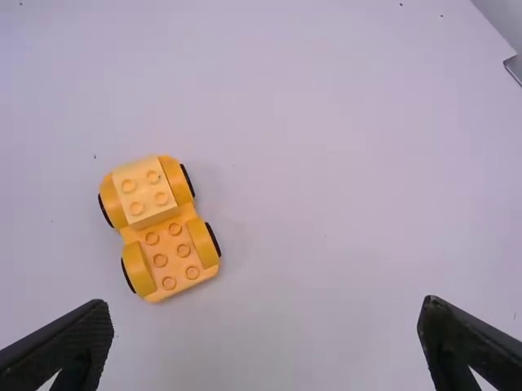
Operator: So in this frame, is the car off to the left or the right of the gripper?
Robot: left
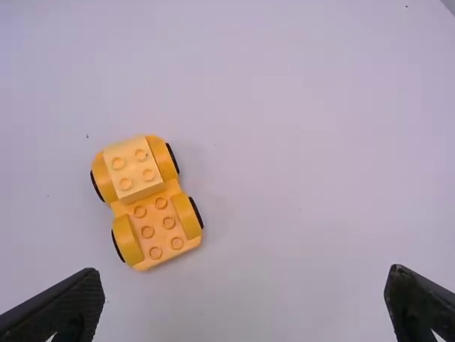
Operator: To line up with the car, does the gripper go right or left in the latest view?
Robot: left
